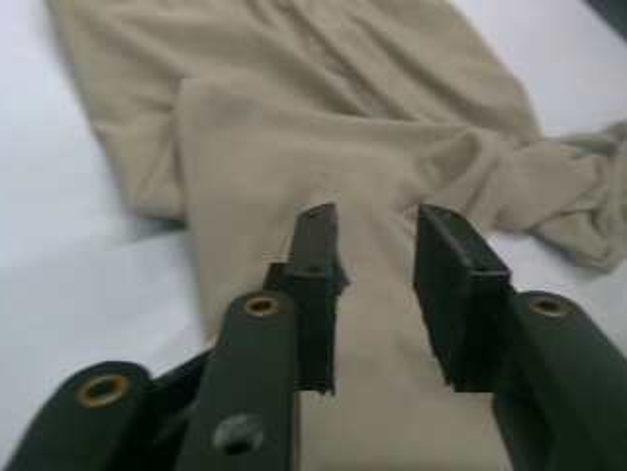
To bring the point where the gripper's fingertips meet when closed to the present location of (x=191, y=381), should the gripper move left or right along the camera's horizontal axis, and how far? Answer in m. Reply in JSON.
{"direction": "left", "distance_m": 0.035}

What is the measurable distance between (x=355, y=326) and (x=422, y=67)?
188mm

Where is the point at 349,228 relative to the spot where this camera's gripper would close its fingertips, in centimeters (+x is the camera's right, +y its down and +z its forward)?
(0.3, -0.5, 10.2)

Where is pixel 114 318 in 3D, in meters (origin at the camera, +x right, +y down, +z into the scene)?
(-0.075, 0.032, 0.164)

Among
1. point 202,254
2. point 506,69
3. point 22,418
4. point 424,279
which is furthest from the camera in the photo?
point 506,69

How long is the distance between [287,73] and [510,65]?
0.206m

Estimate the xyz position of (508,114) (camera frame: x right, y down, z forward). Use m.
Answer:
(0.132, -0.082, 0.282)

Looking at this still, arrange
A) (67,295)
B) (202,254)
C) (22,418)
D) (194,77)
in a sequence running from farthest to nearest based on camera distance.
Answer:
(194,77), (202,254), (67,295), (22,418)

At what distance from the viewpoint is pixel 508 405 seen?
2.85 inches

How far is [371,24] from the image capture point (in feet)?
0.949

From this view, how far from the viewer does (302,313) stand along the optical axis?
7.8cm

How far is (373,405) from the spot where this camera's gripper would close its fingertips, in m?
0.096

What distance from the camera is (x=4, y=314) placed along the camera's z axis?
15.4 cm

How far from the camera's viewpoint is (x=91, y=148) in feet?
0.633

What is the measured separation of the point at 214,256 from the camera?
0.187 metres

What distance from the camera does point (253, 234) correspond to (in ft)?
0.647

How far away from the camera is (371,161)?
234mm

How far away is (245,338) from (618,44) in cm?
53.6

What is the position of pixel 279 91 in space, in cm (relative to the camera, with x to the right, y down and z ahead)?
(-1.9, -8.1, 23.9)

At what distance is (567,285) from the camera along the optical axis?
24.3 centimetres

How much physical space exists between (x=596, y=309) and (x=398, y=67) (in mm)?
196

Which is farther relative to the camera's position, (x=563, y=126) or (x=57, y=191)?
(x=563, y=126)

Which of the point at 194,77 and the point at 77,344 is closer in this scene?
the point at 77,344

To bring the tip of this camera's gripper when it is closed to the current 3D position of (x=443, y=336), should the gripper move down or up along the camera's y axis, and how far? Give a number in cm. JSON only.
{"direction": "down", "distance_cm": 1.9}

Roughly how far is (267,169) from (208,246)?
0.166 ft

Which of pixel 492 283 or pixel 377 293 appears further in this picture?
pixel 377 293

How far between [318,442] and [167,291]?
0.276 ft
